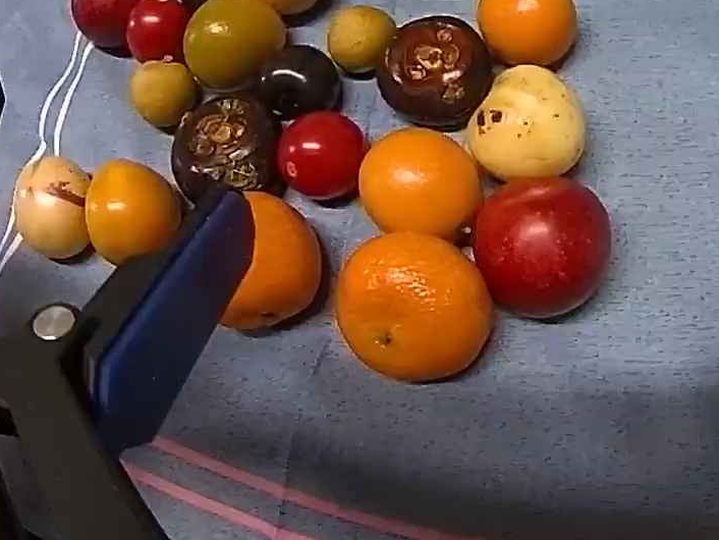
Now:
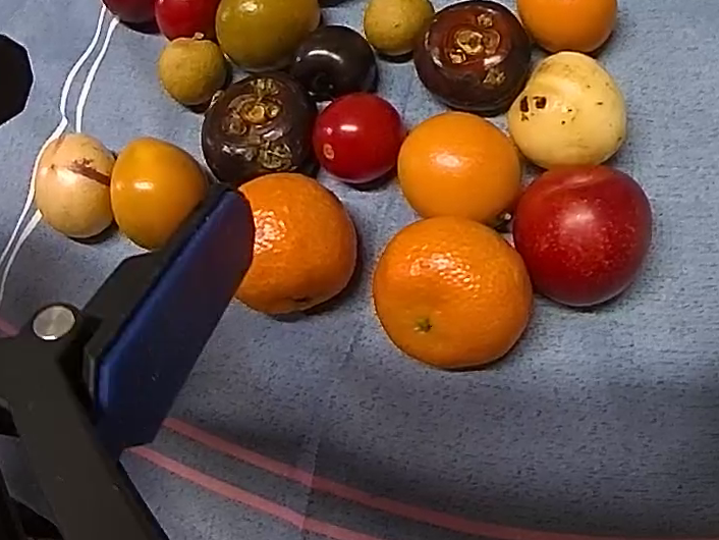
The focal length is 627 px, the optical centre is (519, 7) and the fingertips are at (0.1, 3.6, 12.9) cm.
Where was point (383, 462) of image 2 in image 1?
[349, 474]
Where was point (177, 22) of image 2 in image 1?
[147, 45]
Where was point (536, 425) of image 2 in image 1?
[500, 436]
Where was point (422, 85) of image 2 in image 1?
[384, 101]
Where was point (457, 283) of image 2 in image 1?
[414, 297]
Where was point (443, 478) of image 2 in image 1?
[408, 490]
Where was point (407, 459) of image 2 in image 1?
[373, 471]
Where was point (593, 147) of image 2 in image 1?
[550, 159]
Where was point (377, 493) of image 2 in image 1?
[345, 505]
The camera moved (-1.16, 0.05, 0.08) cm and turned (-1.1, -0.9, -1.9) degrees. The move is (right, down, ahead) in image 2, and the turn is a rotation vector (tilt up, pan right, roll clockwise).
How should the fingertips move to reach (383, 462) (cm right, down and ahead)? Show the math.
Match in image 1: (349, 474)
Lens distortion: too large to triangulate
Estimated depth ≈ 14.0 cm
Right of the camera ≈ -3.8 cm
Down from the camera ≈ 12.8 cm
From the fingertips = (right, down, depth) − fingertips = (-3.8, 12.8, 14.0) − (0.1, 3.6, 12.9) = (-3.9, 9.2, 1.1) cm
Between the fingers? no
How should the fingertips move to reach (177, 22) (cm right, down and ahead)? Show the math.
Match in image 1: (147, 45)
Lens distortion: too large to triangulate
Estimated depth ≈ 22.9 cm
Right of the camera ≈ -14.0 cm
Down from the camera ≈ 0.6 cm
From the fingertips = (right, down, depth) − fingertips = (-14.0, 0.6, 22.9) − (0.1, 3.6, 12.9) = (-14.1, -3.0, 10.0) cm
Between the fingers? no
